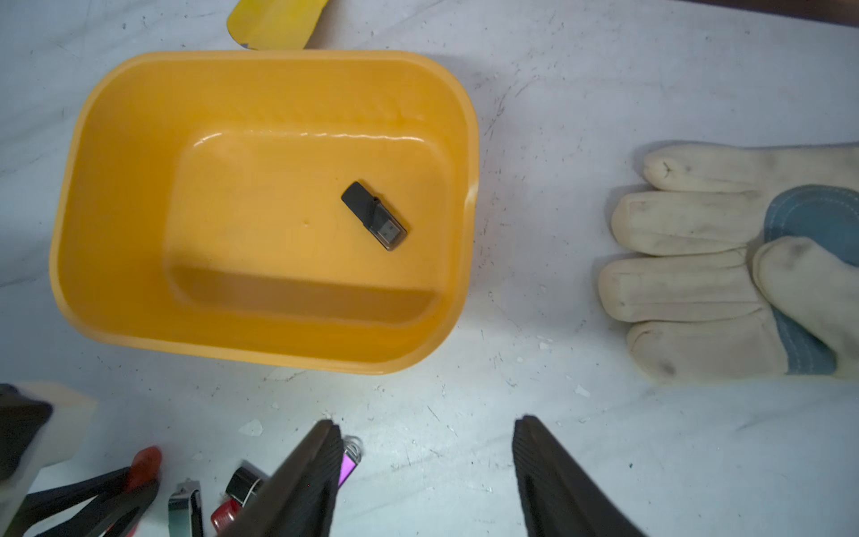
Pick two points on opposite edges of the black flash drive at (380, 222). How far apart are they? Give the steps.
Actual size ≈ 5.3 cm
Endpoints: (349, 187), (398, 243)
Size in the image = √((398 - 349)² + (243 - 187)²) = 74 px
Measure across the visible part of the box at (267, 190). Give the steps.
Actual size ≈ 17.0 cm
Endpoints: (250, 362), (281, 52)
Size in the image = √((281 - 250)² + (362 - 52)²) = 312 px
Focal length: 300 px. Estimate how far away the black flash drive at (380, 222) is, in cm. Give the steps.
Distance from the camera = focal length · actual size / size in the image = 300 · 5.3 / 74 = 21.5 cm
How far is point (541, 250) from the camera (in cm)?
21.3
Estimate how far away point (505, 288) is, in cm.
21.3
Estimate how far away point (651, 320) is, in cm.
19.1
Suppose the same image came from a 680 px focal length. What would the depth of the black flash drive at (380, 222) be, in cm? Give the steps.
Distance from the camera = focal length · actual size / size in the image = 680 · 5.3 / 74 = 48.7 cm
